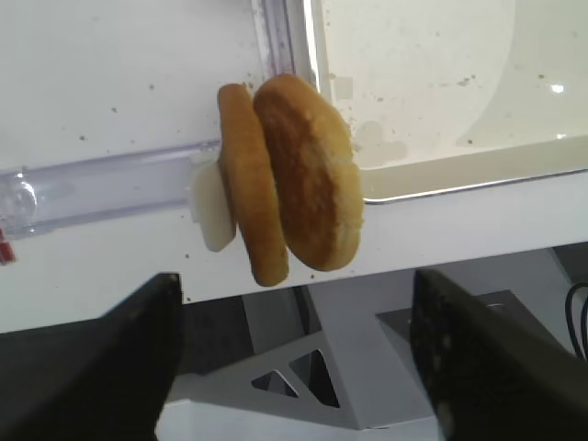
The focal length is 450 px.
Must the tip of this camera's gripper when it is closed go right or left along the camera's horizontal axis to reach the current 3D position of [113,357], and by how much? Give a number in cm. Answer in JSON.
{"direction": "left", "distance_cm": 3.3}

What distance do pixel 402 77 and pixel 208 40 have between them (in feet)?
0.325

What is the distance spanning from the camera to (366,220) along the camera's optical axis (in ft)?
0.868

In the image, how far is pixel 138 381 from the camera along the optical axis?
0.091 m

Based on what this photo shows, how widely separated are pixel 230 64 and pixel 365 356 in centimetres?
36.7

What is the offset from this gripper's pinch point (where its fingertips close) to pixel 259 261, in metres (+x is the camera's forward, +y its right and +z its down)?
(0.045, -0.014, -0.005)

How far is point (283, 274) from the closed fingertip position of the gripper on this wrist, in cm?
5.6

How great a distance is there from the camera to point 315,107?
170 millimetres

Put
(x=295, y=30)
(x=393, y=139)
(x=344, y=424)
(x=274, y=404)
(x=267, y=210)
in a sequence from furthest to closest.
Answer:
(x=344, y=424), (x=274, y=404), (x=393, y=139), (x=295, y=30), (x=267, y=210)

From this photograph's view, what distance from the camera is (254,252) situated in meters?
0.164

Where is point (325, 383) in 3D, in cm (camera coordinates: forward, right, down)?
(44.3, 3.0, 18.1)

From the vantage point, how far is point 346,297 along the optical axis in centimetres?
54.6

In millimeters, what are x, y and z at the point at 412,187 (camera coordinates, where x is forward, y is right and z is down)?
(235, 61, -6)

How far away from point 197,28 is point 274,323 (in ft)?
1.750

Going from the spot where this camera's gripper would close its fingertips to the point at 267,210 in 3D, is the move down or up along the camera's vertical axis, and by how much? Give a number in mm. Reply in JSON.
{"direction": "up", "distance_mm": 24}

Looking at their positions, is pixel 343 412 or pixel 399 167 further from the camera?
pixel 343 412

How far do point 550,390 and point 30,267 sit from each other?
27.1cm

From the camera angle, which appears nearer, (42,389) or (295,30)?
(42,389)

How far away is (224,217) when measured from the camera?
0.664 feet

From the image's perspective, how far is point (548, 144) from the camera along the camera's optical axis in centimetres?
24.9

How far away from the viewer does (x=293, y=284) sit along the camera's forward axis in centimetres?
27.8

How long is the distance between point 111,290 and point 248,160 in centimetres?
16.3

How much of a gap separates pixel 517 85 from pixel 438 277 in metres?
0.169

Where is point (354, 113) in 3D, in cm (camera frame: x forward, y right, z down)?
(23.6, 3.1, -4.5)

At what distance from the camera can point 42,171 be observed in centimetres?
23.8

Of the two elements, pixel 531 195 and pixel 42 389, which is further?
pixel 531 195

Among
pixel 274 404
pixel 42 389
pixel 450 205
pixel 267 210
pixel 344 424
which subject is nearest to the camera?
pixel 42 389
